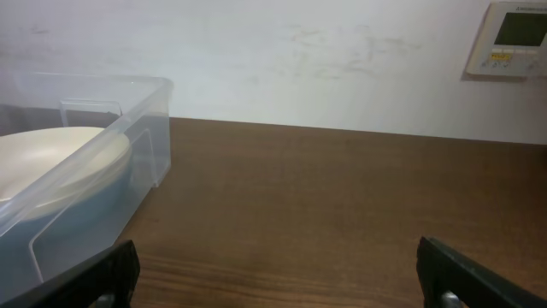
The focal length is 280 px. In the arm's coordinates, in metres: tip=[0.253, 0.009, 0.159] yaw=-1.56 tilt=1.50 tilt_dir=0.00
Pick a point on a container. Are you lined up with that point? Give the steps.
Container: at (67, 214)
Going straight down, the gripper lands: below the picture
Gap right in the picture: about -0.162 m
Gap up in the picture: about 0.105 m
Picture right, in the arm's axes = (cos(yaw), sin(yaw)) = (cos(-1.56), sin(-1.56)) = (0.011, -1.000)
Picture up, in the arm's axes = (-sin(yaw), cos(yaw)) = (1.000, 0.011)
Move = gap right * picture right + gap up * picture up = -0.162 * (0.011, -1.000) + 0.105 * (1.000, 0.011) = (0.103, 0.163) m
Target = tip + move = (0.253, 0.009) + (0.103, 0.163) = (0.356, 0.172) m
Distance to move = sqrt(0.103^2 + 0.163^2) = 0.193 m
Lined up (within 0.02 m)? 0.193 >= 0.02, so no
